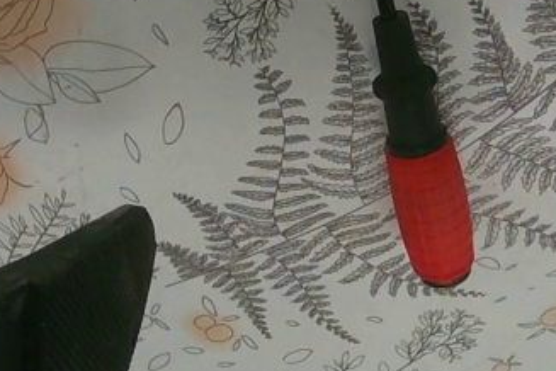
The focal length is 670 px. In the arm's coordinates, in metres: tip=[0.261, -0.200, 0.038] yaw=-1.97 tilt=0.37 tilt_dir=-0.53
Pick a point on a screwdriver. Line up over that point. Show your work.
Screwdriver: pixel (420, 154)
Spot straight below the gripper: (349, 154)
Error right in the picture: about 0.016 m
Error up in the picture: about 0.009 m
Picture right, in the arm's axes = (cos(yaw), sin(yaw)) = (cos(-1.97), sin(-1.97)) = (-0.389, -0.921)
Picture up, in the arm's axes = (-sin(yaw), cos(yaw)) = (0.921, -0.389)
Move = error right * picture right + error up * picture up = 0.016 * (-0.389, -0.921) + 0.009 * (0.921, -0.389) = (0.002, -0.018) m
Target = tip + move = (0.261, -0.200) + (0.002, -0.018) = (0.263, -0.218) m
Distance to move = sqrt(0.002^2 + (-0.018)^2) = 0.018 m
Already lined up (within 0.02 m)? 0.018 < 0.02, so yes
